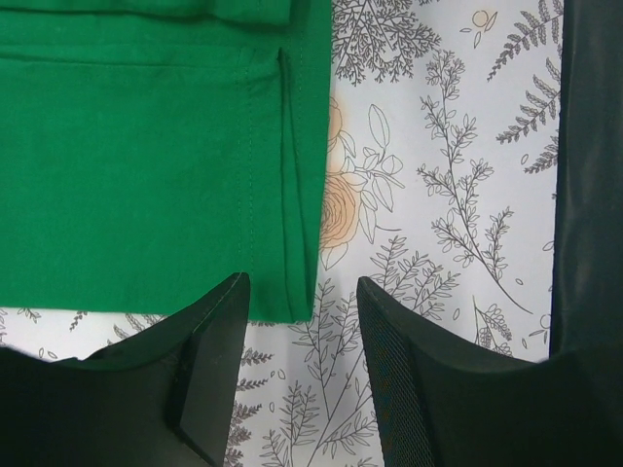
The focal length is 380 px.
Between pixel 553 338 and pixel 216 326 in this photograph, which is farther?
pixel 553 338

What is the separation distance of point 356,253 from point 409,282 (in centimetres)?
2.9

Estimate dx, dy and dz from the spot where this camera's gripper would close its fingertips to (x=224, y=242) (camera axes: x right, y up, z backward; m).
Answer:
(-0.035, 0.015, -0.028)

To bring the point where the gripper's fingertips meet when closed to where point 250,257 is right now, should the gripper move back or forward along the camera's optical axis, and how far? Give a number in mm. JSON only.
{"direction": "forward", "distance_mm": 27}

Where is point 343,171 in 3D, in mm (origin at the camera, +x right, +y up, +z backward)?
(18, 30, -178)

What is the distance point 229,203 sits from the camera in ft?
0.579

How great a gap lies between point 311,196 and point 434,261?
0.216ft

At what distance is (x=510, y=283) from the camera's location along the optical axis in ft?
0.595

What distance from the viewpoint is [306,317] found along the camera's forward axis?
0.177 m

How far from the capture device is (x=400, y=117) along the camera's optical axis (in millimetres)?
177

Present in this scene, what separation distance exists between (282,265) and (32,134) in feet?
0.427

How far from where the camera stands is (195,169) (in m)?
0.175

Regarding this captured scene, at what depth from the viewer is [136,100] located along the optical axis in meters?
0.174

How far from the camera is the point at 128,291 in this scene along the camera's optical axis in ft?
0.586

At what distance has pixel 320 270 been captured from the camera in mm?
181

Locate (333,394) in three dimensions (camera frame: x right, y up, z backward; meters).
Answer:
(0.014, -0.076, -0.184)

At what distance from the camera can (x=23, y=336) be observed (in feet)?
0.595

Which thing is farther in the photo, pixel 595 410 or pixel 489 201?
pixel 489 201

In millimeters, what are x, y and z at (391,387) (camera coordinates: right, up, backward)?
(20, -35, -88)

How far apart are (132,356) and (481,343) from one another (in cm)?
16.5

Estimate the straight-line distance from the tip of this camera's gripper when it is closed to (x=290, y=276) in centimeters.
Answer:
2.6

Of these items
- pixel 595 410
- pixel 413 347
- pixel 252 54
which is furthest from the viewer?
pixel 252 54

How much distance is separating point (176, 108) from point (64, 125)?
0.053m

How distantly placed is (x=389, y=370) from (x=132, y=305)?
13.5 cm

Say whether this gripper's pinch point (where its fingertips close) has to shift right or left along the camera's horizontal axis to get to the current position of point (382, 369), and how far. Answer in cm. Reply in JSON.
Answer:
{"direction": "right", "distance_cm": 2.2}

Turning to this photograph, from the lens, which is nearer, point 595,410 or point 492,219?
point 595,410

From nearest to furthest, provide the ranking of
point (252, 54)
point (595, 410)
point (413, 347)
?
point (595, 410) < point (413, 347) < point (252, 54)
